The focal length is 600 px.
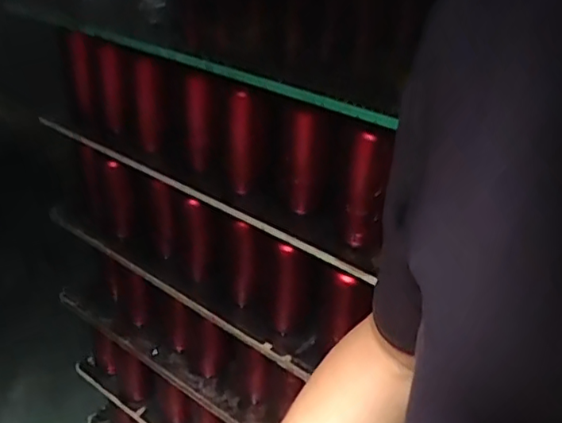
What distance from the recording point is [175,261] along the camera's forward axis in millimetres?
1053

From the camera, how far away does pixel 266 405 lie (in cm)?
106.6

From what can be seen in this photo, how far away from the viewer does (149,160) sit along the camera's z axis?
3.154 feet

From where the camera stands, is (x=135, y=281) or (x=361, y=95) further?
(x=135, y=281)

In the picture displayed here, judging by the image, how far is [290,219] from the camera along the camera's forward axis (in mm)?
815

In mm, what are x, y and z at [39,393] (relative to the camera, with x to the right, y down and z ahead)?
(-670, 505, 1656)

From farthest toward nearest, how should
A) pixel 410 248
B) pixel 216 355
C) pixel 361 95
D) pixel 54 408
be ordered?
pixel 54 408 > pixel 216 355 > pixel 361 95 > pixel 410 248

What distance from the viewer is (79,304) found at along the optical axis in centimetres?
126.4

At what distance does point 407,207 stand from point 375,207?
1.468 feet

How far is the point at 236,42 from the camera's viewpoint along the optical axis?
3.196 feet

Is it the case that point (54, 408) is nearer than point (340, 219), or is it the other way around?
point (340, 219)

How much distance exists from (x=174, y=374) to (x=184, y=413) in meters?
0.152

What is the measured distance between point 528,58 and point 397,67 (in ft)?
1.595

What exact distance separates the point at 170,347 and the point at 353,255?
0.553 meters

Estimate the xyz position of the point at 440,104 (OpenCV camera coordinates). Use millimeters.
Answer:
(68, -45, 254)

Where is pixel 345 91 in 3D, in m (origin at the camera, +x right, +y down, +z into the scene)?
(0.072, -0.133, 0.665)

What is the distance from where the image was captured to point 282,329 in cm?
92.6

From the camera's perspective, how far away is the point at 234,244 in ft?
3.687

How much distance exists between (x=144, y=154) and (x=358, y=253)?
405mm

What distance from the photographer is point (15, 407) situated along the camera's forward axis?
1.649m

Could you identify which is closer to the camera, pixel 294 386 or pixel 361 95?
pixel 361 95

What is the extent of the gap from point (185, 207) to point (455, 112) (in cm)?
76.6

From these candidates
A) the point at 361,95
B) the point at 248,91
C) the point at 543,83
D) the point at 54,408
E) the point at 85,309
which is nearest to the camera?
the point at 543,83
